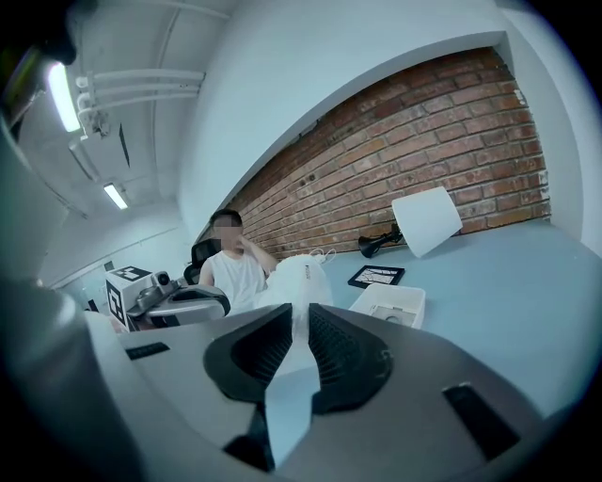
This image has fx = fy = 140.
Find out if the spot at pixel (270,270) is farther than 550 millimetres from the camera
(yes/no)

Yes.

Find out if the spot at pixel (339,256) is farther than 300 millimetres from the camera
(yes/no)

Yes.

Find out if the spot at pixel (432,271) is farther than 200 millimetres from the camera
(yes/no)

Yes.

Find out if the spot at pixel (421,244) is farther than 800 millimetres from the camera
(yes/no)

No.

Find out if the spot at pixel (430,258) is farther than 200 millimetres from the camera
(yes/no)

Yes.

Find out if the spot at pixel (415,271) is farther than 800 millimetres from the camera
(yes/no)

No.

